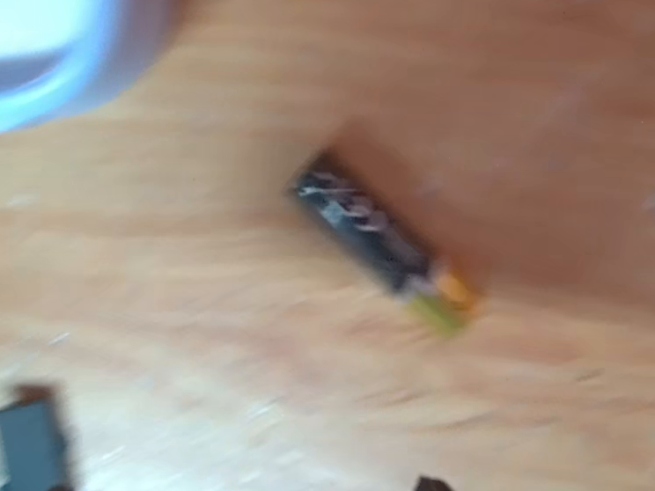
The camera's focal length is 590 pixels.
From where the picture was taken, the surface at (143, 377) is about 6.2 inches away.
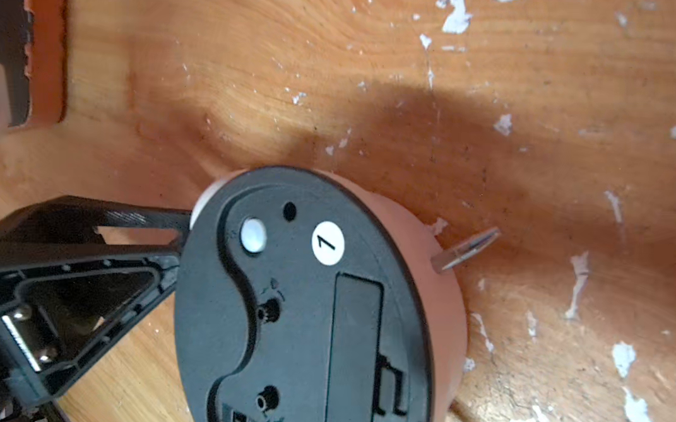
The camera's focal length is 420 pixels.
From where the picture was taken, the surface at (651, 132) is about 5.0 inches away.
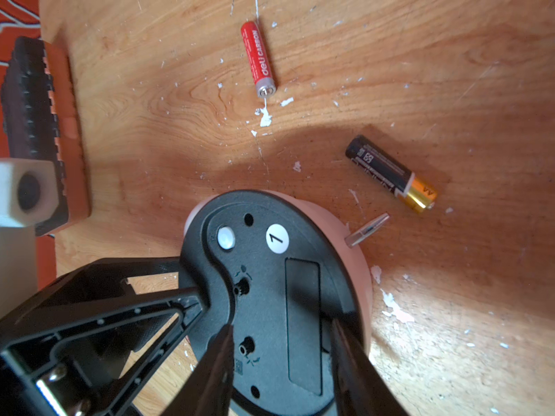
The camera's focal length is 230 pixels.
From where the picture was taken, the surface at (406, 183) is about 4.4 inches away.
